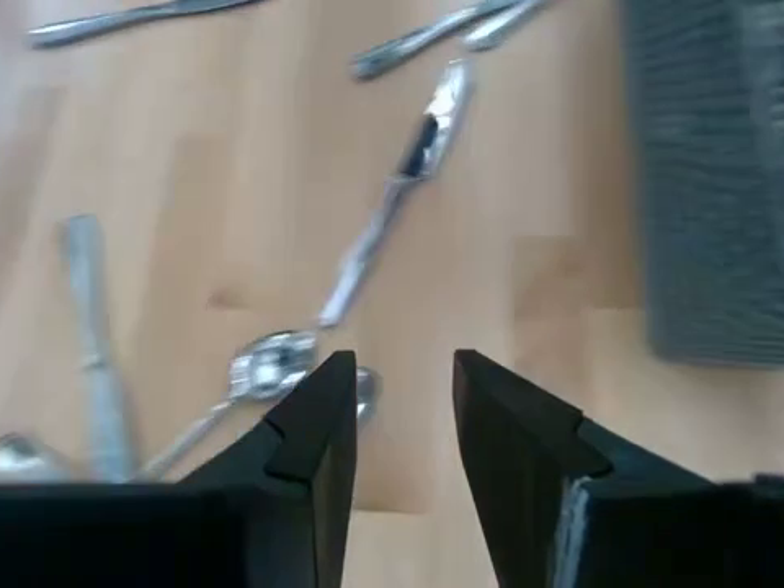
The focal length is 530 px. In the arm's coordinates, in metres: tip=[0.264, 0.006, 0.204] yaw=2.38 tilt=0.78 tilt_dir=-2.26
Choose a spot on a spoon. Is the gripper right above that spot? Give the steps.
Spoon: at (263, 363)
Going straight down, the gripper lands at: (400, 473)
Offset right in the image ≈ -0.080 m
Offset up in the image ≈ 0.062 m
Image right, in the arm's axes = (cos(yaw), sin(yaw)) = (cos(2.38), sin(2.38)) = (-0.724, 0.690)
Image up, in the arm's axes = (-sin(yaw), cos(yaw)) = (-0.690, -0.724)
Move = offset right × image right + offset up × image up = -0.080 × (-0.724, 0.690) + 0.062 × (-0.690, -0.724) = (0.015, -0.100) m
New position = tip + move = (0.264, 0.006) + (0.015, -0.100) = (0.279, -0.094) m
Length of the move = √(0.015² + (-0.100)²) = 0.101 m
Lined up (within 0.02 m)? 0.101 ≥ 0.02, so no
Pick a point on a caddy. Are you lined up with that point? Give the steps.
Caddy: at (750, 182)
Going straight down, the gripper lands at: (400, 473)
Offset right in the image ≈ 0.154 m
Offset up in the image ≈ 0.111 m
Image right, in the arm's axes = (cos(yaw), sin(yaw)) = (cos(2.38), sin(2.38)) = (-0.724, 0.690)
Image up, in the arm's axes = (-sin(yaw), cos(yaw)) = (-0.690, -0.724)
Move = offset right × image right + offset up × image up = 0.154 × (-0.724, 0.690) + 0.111 × (-0.690, -0.724) = (-0.188, 0.026) m
New position = tip + move = (0.264, 0.006) + (-0.188, 0.026) = (0.076, 0.032) m
Length of the move = √((-0.188)² + 0.026²) = 0.190 m
Lined up (within 0.02 m)? 0.190 ≥ 0.02, so no
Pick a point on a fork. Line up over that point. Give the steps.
Fork: at (399, 182)
Going straight down, the gripper lands at: (400, 473)
Offset right in the image ≈ 0.004 m
Offset up in the image ≈ 0.187 m
Image right, in the arm's axes = (cos(yaw), sin(yaw)) = (cos(2.38), sin(2.38)) = (-0.724, 0.690)
Image up, in the arm's axes = (-sin(yaw), cos(yaw)) = (-0.690, -0.724)
Move = offset right × image right + offset up × image up = 0.004 × (-0.724, 0.690) + 0.187 × (-0.690, -0.724) = (-0.132, -0.133) m
New position = tip + move = (0.264, 0.006) + (-0.132, -0.133) = (0.132, -0.127) m
Length of the move = √((-0.132)² + (-0.133)²) = 0.187 m
Already lined up (within 0.02 m)? 0.187 ≥ 0.02, so no
